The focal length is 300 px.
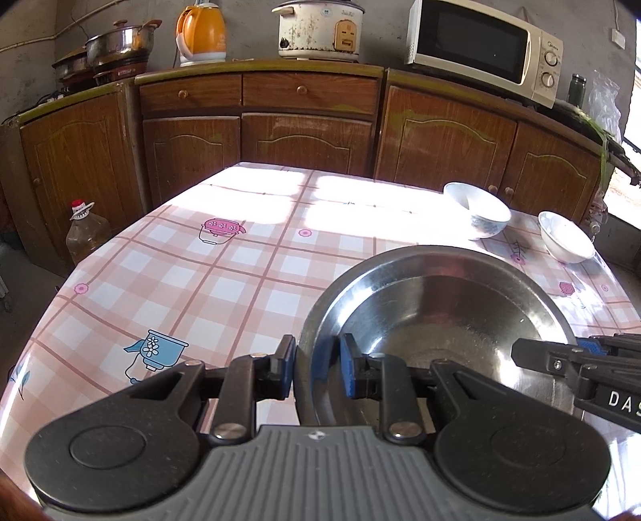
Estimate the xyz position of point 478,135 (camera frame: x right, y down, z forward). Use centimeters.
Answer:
(42.7, -37.4, 66.0)

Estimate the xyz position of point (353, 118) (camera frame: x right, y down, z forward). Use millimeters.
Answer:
(90, -413, 712)

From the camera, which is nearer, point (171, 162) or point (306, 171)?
point (306, 171)

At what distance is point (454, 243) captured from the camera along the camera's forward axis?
454 millimetres

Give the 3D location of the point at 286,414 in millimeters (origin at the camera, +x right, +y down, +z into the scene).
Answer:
(-28, 119, 234)

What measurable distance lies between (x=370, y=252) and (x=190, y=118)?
71.5cm

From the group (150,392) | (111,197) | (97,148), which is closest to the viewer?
(150,392)

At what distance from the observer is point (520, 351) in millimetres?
147

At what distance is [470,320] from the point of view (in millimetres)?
187

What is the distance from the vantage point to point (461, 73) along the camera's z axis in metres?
0.62

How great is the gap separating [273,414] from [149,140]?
96.0cm

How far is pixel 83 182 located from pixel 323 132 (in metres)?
0.80

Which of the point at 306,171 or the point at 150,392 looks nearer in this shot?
the point at 150,392

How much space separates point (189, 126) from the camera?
2.510 feet

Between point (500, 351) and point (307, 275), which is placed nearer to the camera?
point (500, 351)

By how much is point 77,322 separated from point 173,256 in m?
0.16

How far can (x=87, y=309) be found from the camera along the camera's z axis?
255mm

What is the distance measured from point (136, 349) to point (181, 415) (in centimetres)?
23.8

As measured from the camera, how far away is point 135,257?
0.34 metres

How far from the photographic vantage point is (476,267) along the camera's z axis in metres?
0.18

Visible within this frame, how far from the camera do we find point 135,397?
6.6cm

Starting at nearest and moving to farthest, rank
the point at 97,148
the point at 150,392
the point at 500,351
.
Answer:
the point at 150,392
the point at 500,351
the point at 97,148

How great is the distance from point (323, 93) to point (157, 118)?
1.763 feet
